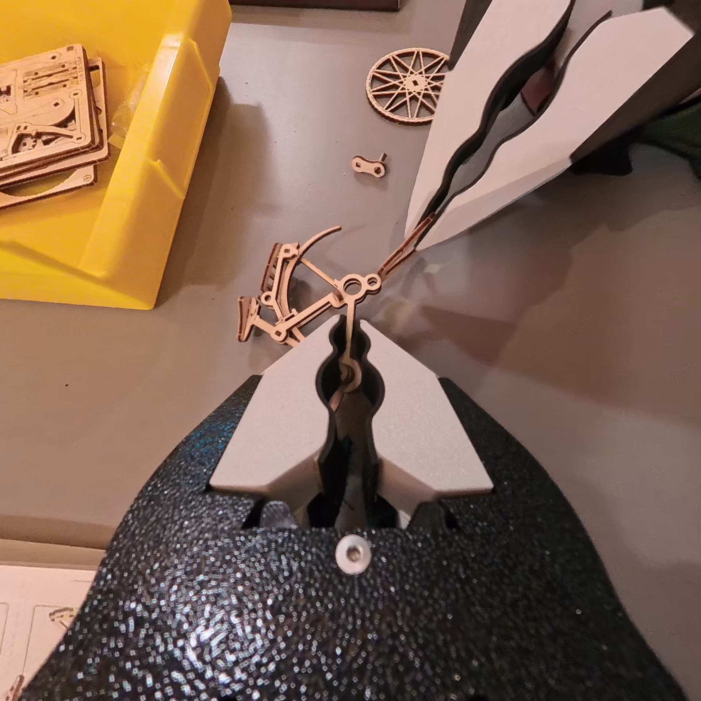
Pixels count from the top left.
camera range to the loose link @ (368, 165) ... 18.0 cm
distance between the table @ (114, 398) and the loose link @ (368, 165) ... 19.6 cm
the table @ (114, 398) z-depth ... 15.7 cm
